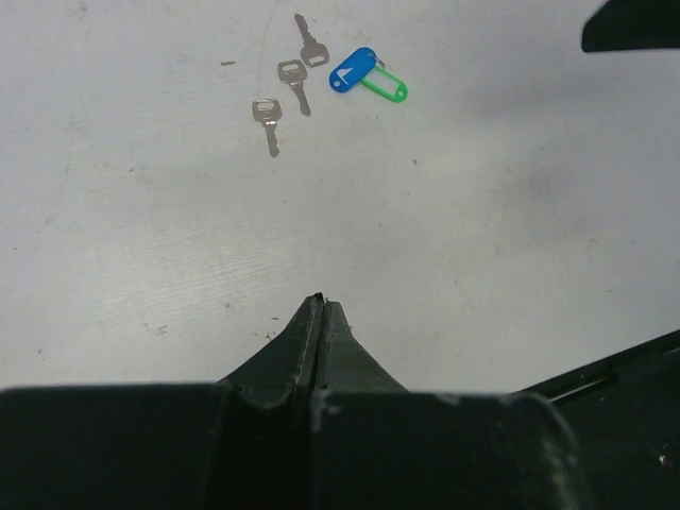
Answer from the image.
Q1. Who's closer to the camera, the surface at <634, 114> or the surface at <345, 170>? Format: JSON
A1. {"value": "surface at <345, 170>"}

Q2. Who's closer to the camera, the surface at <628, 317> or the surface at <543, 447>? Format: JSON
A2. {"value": "surface at <543, 447>"}

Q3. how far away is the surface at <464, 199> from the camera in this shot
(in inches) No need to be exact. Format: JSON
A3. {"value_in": 15}

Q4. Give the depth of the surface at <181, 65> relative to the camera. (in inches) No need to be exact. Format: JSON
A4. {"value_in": 14}

